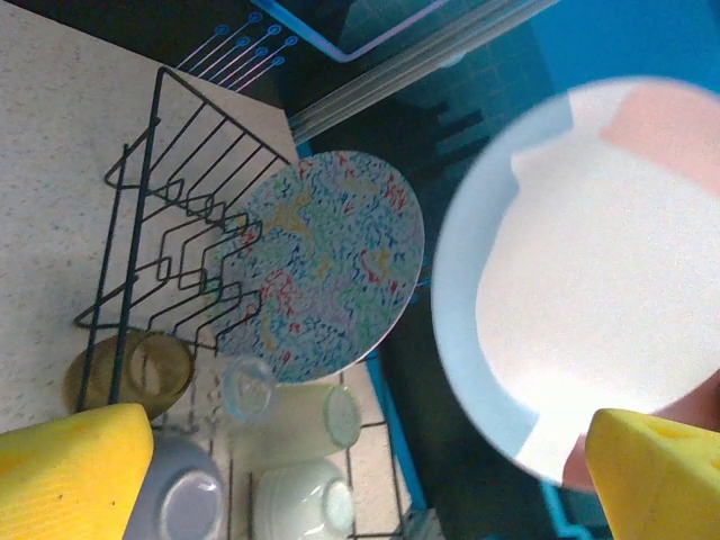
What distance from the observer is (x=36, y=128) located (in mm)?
381

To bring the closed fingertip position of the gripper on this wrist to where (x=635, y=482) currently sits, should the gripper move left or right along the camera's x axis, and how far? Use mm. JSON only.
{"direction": "right", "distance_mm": 48}

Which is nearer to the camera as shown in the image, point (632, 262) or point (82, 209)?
point (632, 262)

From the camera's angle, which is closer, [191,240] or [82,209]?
[82,209]

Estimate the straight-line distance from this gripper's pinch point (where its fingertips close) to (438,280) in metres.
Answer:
0.166

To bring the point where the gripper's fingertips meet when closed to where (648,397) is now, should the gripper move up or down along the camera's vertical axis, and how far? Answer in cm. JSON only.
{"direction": "down", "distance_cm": 4.7}

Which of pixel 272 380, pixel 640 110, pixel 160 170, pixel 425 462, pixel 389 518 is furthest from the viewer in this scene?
pixel 425 462

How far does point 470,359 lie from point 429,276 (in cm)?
48.9

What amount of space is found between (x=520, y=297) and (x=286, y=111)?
628 mm

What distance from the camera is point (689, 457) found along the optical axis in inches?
2.67

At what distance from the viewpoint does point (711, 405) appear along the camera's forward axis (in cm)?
27.4

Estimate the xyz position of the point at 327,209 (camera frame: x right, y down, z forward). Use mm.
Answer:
(-34, -63, 463)

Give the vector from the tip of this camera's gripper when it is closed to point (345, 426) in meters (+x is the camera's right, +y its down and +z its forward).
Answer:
(-0.014, 0.107, 0.300)

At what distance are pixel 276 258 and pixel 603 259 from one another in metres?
0.312

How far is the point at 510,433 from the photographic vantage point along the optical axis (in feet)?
0.856

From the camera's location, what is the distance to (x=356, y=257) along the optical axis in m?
0.424

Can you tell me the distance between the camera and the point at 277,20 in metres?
0.543

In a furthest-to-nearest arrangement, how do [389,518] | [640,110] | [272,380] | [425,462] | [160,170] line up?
[425,462] → [389,518] → [160,170] → [272,380] → [640,110]

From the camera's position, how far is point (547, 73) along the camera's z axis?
0.637 meters

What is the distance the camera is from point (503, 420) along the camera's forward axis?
0.261 m

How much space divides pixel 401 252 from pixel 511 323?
0.508 feet

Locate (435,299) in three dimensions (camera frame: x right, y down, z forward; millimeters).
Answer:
(43, 17, 251)

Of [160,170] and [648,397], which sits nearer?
[648,397]

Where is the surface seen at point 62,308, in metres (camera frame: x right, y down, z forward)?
(-0.242, 0.032, 0.352)

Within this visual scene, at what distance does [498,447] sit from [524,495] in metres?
0.542

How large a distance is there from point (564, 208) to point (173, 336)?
276mm

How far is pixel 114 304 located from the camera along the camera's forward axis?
39.0cm
